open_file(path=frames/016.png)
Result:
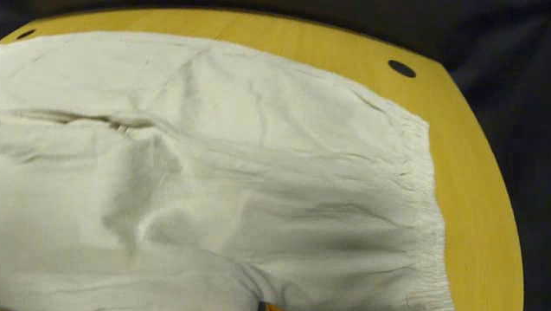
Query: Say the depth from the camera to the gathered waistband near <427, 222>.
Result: Around 8.6 in
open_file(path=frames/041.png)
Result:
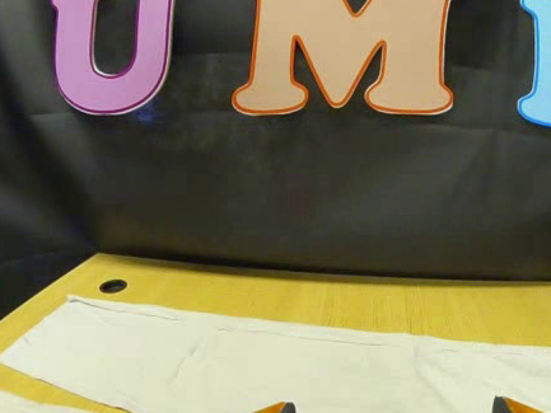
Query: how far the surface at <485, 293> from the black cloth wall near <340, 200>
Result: Around 13.0 in
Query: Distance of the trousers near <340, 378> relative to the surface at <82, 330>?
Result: Around 15.7 in
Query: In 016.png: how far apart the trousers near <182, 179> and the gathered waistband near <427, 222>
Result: Around 8.6 in
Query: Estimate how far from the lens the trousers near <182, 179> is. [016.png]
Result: Around 8.1 in
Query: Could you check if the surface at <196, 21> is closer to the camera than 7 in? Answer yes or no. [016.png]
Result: No
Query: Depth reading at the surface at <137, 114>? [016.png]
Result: Around 9.6 in
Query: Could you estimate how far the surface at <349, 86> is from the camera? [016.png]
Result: Around 13.8 in
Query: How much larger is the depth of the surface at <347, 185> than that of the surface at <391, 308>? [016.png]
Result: Around 2.9 in
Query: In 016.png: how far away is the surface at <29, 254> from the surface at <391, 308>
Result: Around 10.8 in
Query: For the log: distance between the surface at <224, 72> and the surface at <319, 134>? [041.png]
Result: Around 7.7 in
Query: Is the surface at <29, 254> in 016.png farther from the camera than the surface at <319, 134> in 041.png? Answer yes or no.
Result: No
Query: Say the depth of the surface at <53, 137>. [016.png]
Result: Around 7.9 in
